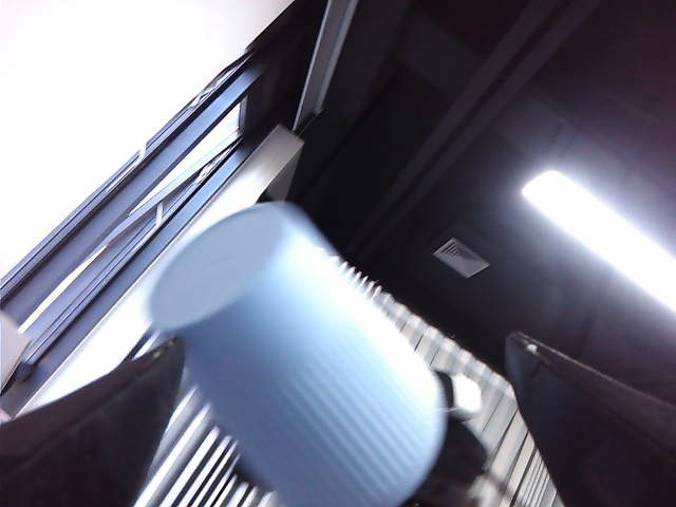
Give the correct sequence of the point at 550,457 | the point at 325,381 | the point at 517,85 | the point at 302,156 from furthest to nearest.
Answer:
the point at 302,156 > the point at 517,85 > the point at 325,381 > the point at 550,457

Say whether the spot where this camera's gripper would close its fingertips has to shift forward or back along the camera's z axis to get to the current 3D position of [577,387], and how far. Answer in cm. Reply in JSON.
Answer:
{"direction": "back", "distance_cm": 3.4}

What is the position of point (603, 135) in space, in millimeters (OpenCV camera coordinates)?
(1092, -502, 2044)

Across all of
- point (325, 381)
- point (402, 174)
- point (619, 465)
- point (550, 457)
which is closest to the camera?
point (619, 465)

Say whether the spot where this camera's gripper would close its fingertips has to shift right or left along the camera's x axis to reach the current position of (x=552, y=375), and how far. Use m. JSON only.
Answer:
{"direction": "right", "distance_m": 0.046}

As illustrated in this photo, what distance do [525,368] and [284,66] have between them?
2.42 metres

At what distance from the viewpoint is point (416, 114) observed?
99.28 inches

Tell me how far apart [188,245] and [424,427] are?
0.10 m

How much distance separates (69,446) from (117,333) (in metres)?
2.55

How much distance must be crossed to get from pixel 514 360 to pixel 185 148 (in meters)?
2.08

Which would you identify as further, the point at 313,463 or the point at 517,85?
the point at 517,85

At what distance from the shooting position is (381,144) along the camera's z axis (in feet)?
9.10

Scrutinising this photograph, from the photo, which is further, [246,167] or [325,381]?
[246,167]

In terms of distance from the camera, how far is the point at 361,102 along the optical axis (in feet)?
8.03

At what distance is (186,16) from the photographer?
106.0 cm

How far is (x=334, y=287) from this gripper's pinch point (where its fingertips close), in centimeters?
2.5

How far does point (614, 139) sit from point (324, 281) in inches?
88.55

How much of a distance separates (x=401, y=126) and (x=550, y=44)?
96.1 centimetres

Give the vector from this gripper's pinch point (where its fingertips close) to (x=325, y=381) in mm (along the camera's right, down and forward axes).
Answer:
(-6, 10, 7)

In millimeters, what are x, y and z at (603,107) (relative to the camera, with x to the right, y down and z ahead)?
(1051, -600, 1967)

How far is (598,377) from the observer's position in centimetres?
10.3

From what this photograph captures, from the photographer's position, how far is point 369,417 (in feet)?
0.47

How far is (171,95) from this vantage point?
1264 millimetres

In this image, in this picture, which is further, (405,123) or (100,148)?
(405,123)

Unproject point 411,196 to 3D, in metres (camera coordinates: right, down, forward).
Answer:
(0.390, -0.340, 2.850)

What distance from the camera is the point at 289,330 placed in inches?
5.41

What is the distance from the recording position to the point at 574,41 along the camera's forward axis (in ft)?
6.11
